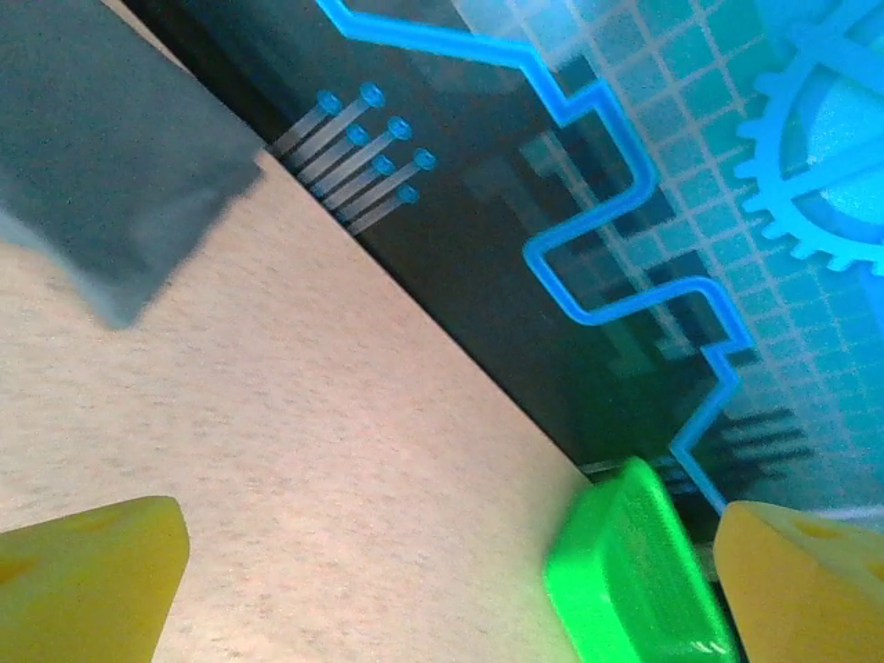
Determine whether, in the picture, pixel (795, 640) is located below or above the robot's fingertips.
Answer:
below
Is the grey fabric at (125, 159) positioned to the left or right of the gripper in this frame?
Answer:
left
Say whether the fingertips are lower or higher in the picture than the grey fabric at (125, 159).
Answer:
lower
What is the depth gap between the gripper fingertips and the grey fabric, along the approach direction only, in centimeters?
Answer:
31
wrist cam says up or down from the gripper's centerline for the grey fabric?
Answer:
up
